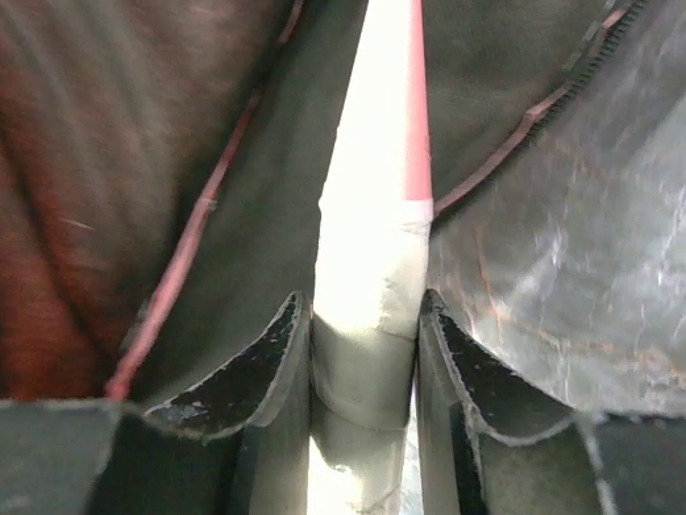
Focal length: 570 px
Pixel (531, 289) sits 18.6 centimeters from the camera.
The distance from the camera to pixel (457, 136) is 19.9 centimeters.
Seen from the camera, pixel (486, 283) lies at a depth of 19.5 centimeters.
Pixel (348, 244) appears at a camera distance of 14.0 centimeters.
Seen from the camera, pixel (657, 337) lies at a depth of 16.4 centimeters.
Relative to the camera, pixel (390, 200) sits at a depth of 13.7 centimeters.
From the viewpoint of this photo, pixel (368, 265) is 13.7 centimeters away.
